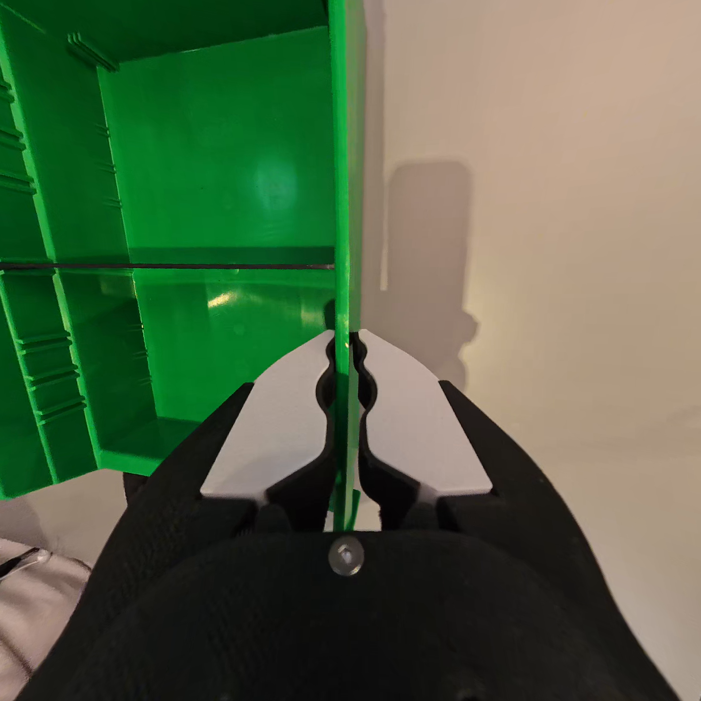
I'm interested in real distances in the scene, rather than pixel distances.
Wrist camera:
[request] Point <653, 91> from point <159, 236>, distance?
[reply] 11.8 in.
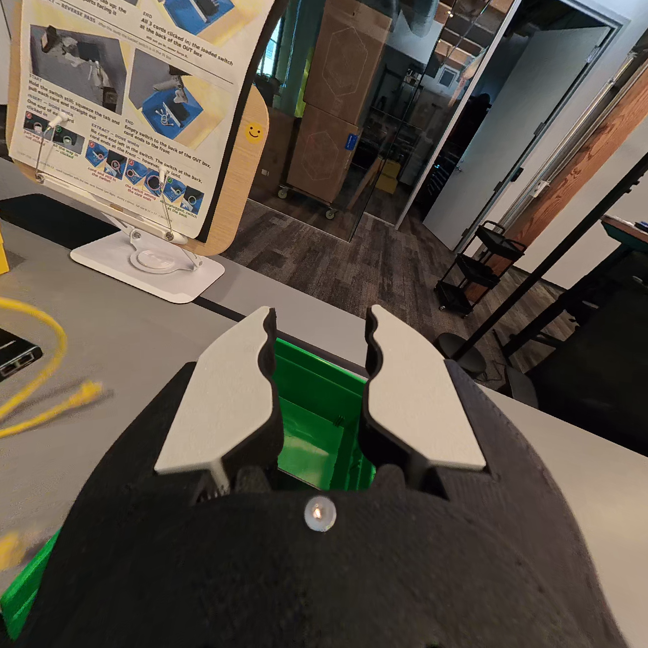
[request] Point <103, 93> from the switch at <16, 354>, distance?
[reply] 13.6 in.
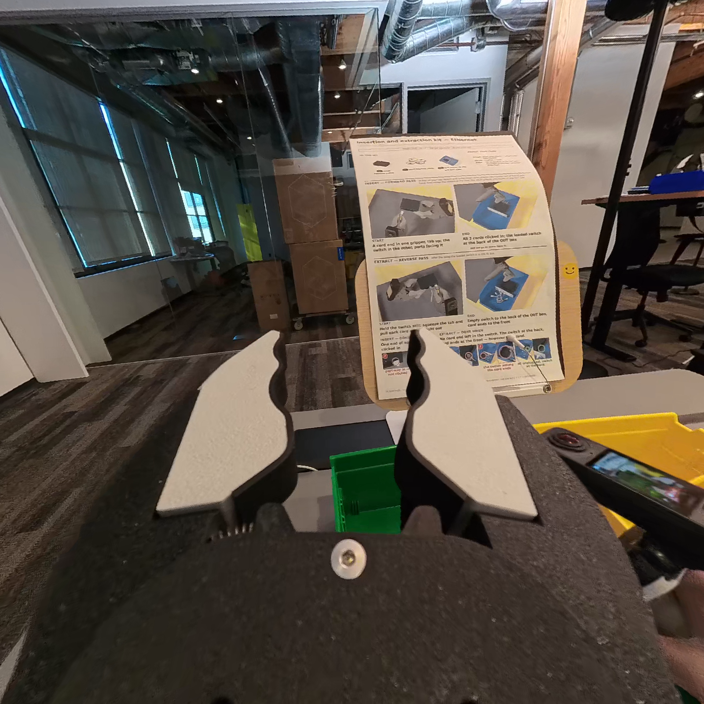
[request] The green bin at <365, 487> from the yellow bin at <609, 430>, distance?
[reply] 14.2 in.
